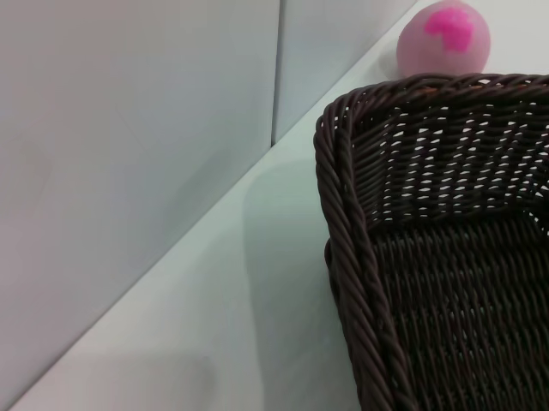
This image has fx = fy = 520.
The spot at pixel column 389, row 158 or the spot at pixel column 327, row 137, farther from camera?
(A) the spot at pixel column 327, row 137
(B) the spot at pixel column 389, row 158
B
Estimate depth: the spot at pixel column 461, row 28.
(A) 52.0 centimetres
(B) 35.3 centimetres
B
What depth would a depth sensor at the camera report for the spot at pixel column 190, row 290?
(A) 53.5 centimetres
(B) 31.6 centimetres
(C) 90.6 centimetres
B
I'd like the distance from the camera to the spot at pixel column 134, row 117.
(A) 22.6 centimetres
(B) 40.6 centimetres
A
What's the camera depth reading for the spot at pixel column 210, row 164?
(A) 56.1 centimetres
(B) 17.1 centimetres
(C) 9.4 centimetres
(D) 31.0 centimetres
D
What depth does the camera see the spot at pixel column 434, row 86 at?
(A) 27.3 centimetres
(B) 260.7 centimetres
(C) 122.9 centimetres
(D) 57.9 centimetres
A
